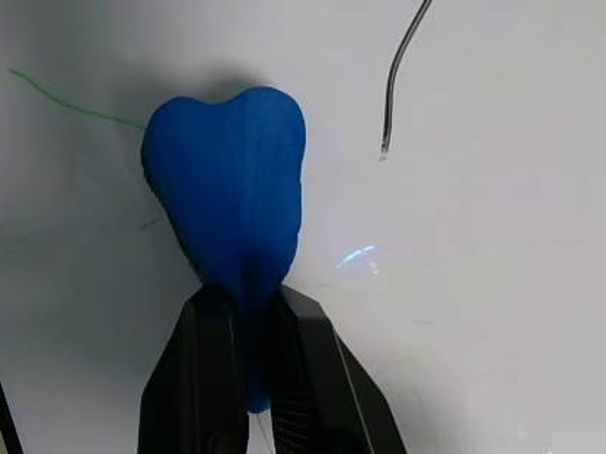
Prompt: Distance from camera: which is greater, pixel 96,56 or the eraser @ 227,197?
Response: Pixel 96,56 is further away.

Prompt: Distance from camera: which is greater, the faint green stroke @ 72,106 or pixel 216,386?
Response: The faint green stroke @ 72,106 is further away.

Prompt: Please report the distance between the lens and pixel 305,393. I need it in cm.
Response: Depth: 9.7 cm.

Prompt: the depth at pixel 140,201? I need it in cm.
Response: Maybe 16.9 cm.

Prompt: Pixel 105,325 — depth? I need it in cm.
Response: About 17.2 cm from the camera.

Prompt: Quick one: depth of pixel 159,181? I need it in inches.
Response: That's 5.3 in.

